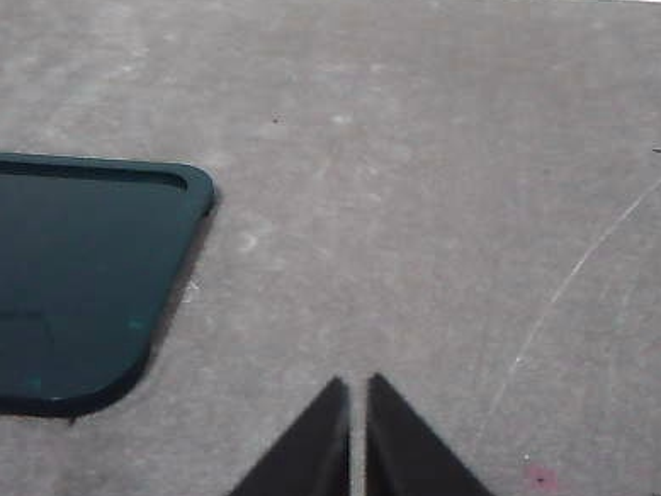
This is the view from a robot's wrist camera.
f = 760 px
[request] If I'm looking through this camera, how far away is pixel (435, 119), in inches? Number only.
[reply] 18.2
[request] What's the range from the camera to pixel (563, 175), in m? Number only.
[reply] 0.414
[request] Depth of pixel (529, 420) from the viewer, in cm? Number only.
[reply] 27.3
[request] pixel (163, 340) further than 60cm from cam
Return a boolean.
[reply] False
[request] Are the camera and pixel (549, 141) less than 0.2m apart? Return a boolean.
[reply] False
